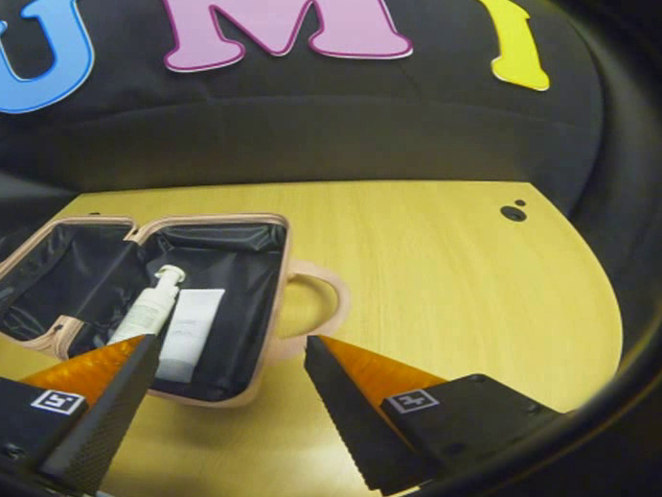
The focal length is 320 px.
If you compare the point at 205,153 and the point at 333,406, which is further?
the point at 205,153

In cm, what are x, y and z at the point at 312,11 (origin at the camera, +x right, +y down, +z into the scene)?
(1.5, -37.3, 31.4)

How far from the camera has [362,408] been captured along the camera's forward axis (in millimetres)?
97

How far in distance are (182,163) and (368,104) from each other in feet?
1.191

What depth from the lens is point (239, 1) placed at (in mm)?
285

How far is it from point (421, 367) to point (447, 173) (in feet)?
1.407

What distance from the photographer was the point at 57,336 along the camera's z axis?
0.719ft

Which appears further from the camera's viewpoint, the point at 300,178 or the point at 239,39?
the point at 300,178

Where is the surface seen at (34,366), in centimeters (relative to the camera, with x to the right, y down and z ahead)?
(-35.9, 19.6, 22.7)

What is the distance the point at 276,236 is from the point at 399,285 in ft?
0.588

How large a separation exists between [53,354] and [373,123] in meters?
0.590

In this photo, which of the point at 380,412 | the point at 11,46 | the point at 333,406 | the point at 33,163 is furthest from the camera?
the point at 33,163

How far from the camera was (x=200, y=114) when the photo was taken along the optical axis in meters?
0.427

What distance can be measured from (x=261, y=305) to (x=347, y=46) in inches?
16.59

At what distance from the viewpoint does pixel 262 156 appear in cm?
51.7

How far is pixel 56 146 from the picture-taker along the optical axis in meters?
0.392

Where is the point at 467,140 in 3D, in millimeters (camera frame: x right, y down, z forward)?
(280, -214, 512)

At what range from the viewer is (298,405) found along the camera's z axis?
0.876 feet

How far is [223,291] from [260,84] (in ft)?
1.146

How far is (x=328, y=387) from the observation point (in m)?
0.127

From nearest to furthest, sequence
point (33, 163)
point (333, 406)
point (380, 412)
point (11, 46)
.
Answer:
1. point (380, 412)
2. point (333, 406)
3. point (11, 46)
4. point (33, 163)

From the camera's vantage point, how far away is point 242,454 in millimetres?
220
